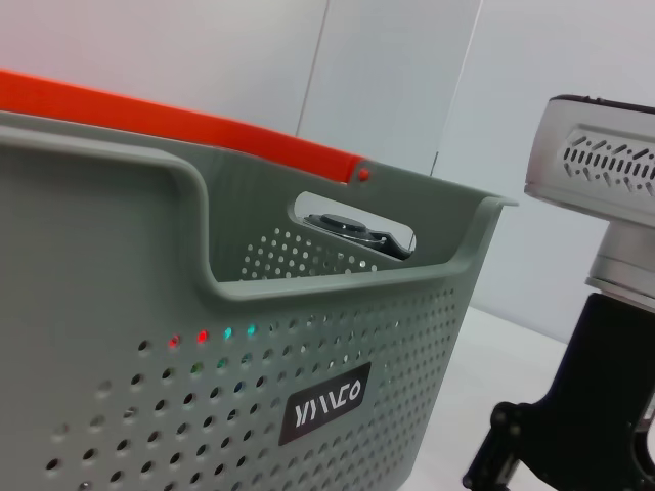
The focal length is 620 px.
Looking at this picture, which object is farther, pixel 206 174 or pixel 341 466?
pixel 206 174

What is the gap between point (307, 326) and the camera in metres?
0.23

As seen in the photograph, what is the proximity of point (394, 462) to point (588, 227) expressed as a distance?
62.2 cm

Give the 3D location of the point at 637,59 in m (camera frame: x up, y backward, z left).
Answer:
(0.247, -0.817, -0.410)

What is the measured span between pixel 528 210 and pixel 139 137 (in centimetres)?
62.7

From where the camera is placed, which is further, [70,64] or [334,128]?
[334,128]

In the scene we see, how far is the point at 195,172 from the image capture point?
15.1cm

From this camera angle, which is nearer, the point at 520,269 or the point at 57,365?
the point at 57,365

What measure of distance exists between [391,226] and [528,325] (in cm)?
24.4

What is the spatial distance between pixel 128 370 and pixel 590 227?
807 millimetres

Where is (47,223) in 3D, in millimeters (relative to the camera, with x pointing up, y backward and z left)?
(6, -136, 59)

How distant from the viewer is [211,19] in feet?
1.70

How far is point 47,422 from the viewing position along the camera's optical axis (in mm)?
156

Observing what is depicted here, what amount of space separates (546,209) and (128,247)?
0.82m

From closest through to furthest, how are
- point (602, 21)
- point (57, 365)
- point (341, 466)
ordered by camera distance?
point (57, 365)
point (341, 466)
point (602, 21)

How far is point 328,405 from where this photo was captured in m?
0.26

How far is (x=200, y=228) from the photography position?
0.524 feet

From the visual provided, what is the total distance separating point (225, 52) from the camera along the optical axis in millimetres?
543

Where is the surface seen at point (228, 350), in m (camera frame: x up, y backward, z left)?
(-0.032, -0.197, 0.029)

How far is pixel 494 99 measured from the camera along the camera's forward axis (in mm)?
919

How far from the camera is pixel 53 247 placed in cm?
13.9

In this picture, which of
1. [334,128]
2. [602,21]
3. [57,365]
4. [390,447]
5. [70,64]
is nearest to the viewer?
[57,365]

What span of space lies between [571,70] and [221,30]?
54.3cm
